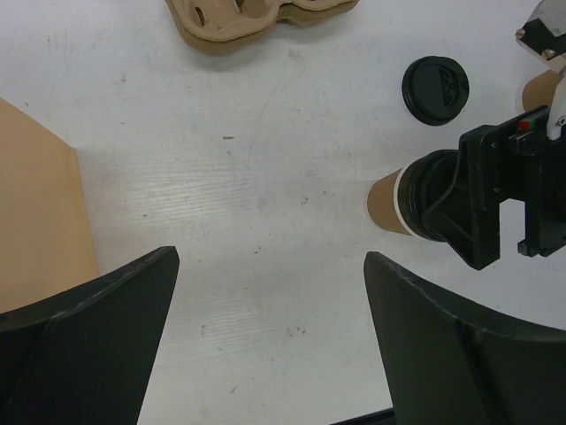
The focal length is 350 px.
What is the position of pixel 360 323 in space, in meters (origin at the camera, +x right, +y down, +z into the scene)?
(0.096, 0.129, 0.419)

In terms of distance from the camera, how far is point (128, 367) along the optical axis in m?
0.10

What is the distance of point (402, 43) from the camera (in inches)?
17.55

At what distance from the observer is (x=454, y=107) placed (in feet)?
1.44

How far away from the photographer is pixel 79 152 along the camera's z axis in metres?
0.35

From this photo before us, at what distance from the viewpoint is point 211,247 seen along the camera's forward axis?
1.252 ft

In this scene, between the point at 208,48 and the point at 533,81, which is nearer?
the point at 208,48

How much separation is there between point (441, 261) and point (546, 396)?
16.98 inches

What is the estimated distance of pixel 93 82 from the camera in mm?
360

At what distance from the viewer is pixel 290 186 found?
0.41 meters

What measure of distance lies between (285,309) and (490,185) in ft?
0.84

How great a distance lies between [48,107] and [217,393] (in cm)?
34.8

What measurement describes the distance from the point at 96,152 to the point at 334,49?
0.30 meters

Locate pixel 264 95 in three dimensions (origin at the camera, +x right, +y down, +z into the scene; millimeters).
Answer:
(-19, -140, 401)

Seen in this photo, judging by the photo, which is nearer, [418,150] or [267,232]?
[267,232]

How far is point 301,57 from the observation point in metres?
0.41

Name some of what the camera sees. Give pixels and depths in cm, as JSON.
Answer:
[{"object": "cup carrier", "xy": [233, 20], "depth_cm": 36.2}, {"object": "coffee cup", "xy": [385, 202], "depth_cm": 36.9}, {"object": "white table", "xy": [221, 178], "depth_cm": 38.7}]

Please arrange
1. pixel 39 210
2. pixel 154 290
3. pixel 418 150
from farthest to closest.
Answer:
pixel 418 150 > pixel 39 210 > pixel 154 290
